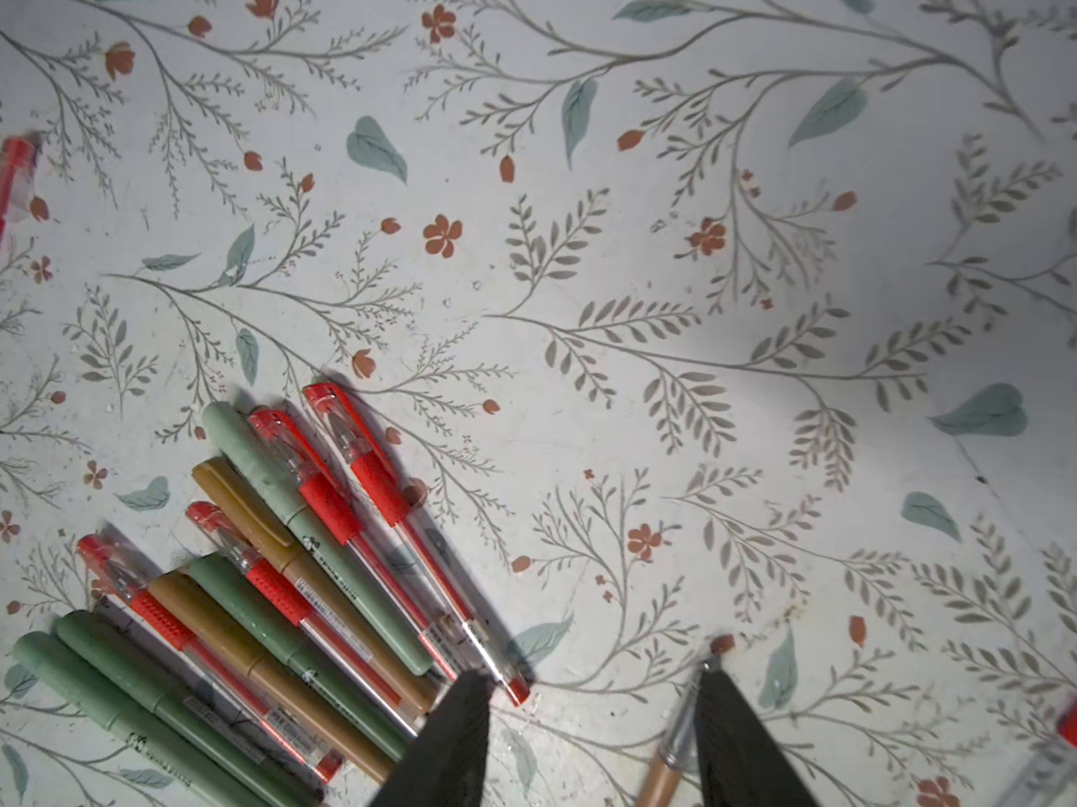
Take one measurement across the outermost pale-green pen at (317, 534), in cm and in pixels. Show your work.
True size: about 13.6 cm
Edge pixels: (206, 406), (430, 664)
Apparent size = sqrt((430 - 206)^2 + (664 - 406)^2) = 342 px
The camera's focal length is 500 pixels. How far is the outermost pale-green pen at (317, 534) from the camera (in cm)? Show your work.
Distance from the camera = focal length * true size / apparent size = 500 * 13.6 / 342 = 19.9 cm
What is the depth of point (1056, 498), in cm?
17.8
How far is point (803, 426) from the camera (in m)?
0.189
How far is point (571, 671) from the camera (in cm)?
20.2
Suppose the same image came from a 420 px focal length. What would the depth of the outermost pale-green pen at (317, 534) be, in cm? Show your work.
Distance from the camera = focal length * true size / apparent size = 420 * 13.6 / 342 = 16.7 cm
